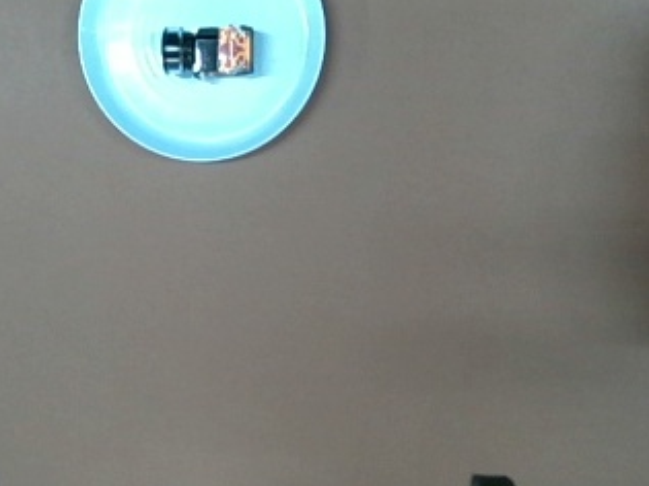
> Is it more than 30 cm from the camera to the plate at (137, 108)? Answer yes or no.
Yes.
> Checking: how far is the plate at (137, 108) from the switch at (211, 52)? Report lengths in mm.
Just about 75 mm.
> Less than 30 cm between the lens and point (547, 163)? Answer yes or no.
No.
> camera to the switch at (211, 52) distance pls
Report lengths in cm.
The camera is 57.6 cm from the switch at (211, 52).
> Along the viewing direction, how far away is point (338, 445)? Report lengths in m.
That's 0.649 m.
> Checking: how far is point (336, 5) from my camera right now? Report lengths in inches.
23.5 in, roughly.
